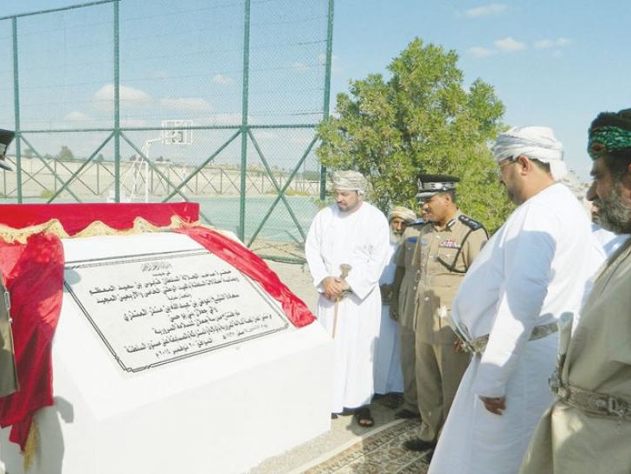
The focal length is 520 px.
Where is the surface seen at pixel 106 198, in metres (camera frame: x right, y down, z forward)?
(-5.07, -0.95, 12.58)

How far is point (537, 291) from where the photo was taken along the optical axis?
2.07m

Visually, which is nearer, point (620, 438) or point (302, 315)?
point (620, 438)

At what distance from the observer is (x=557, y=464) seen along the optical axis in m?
1.54

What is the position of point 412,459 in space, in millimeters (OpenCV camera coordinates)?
(636, 1458, 3373)

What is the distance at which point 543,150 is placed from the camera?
7.40 ft

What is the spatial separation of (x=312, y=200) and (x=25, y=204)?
17.0 ft

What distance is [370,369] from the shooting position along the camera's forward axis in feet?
13.6

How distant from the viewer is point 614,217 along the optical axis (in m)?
1.52

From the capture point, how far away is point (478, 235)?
353 centimetres

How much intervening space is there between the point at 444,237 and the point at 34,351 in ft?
8.43

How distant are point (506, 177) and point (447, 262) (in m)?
1.22

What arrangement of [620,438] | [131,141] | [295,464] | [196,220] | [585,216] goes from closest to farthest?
[620,438] → [585,216] → [295,464] → [196,220] → [131,141]

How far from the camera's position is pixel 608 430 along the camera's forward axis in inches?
57.2

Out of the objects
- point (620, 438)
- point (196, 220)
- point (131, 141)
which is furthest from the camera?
point (131, 141)

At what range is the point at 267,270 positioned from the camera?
386 cm

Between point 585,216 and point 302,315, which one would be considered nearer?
point 585,216

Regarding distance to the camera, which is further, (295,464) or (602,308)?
(295,464)

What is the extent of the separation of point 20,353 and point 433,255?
8.31 ft

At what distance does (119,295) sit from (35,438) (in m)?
0.83

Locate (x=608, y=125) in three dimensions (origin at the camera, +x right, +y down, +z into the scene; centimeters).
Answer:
(89, -34, 155)

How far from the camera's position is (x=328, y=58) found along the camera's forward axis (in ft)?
25.6

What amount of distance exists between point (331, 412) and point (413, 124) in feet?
13.8
